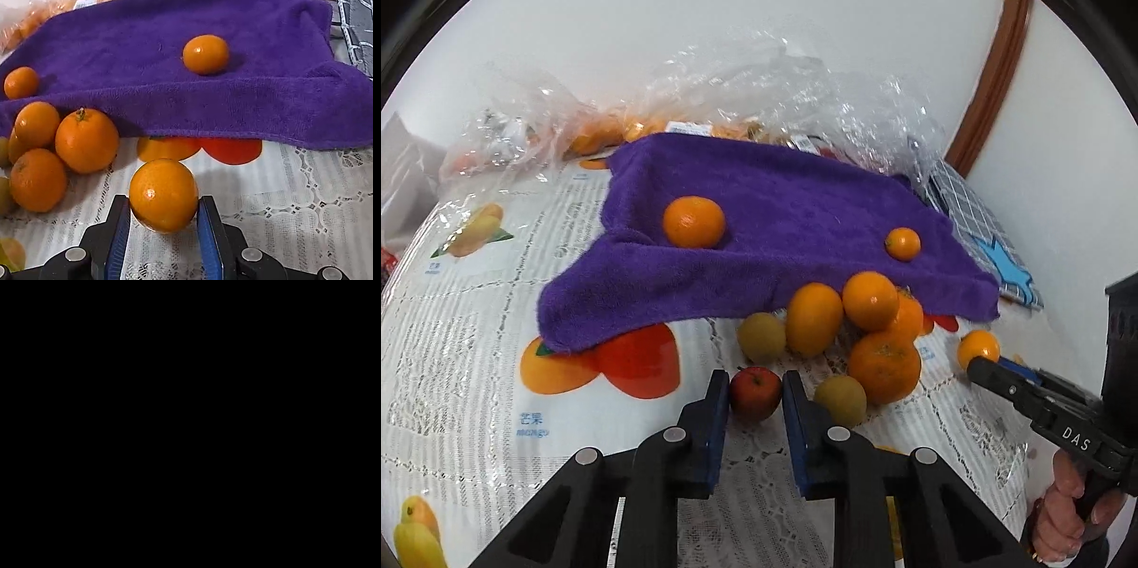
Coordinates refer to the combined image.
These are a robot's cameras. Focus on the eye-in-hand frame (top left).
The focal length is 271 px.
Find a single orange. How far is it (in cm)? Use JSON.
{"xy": [163, 200], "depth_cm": 10.4}
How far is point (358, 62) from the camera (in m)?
0.163
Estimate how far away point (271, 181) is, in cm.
14.1
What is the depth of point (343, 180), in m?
0.126
